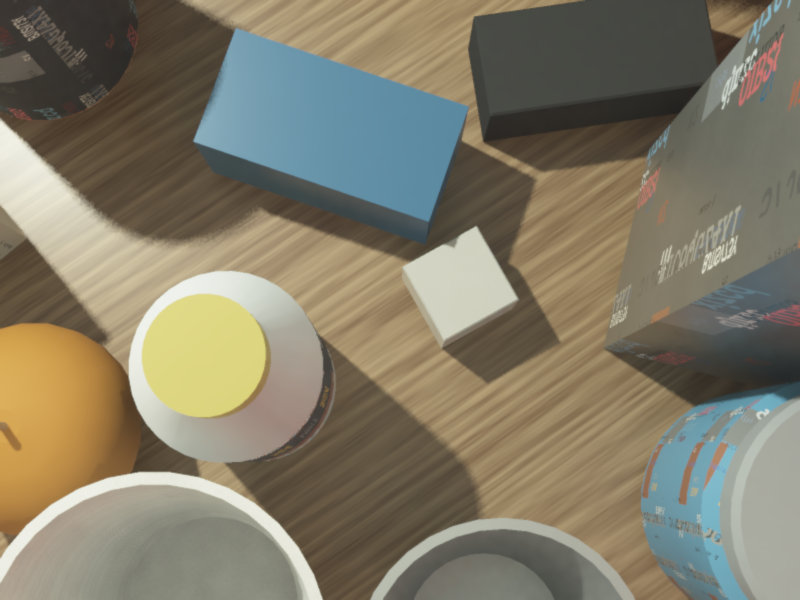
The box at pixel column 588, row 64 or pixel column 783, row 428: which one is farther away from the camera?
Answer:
The box at pixel column 588, row 64.
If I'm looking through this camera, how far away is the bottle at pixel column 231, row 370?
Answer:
Roughly 29.6 centimeters.
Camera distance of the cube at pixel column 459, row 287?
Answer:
Roughly 39.5 centimeters.
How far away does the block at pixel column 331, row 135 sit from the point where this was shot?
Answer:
Roughly 38.6 centimeters.
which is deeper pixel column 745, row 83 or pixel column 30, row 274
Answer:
Pixel column 30, row 274.
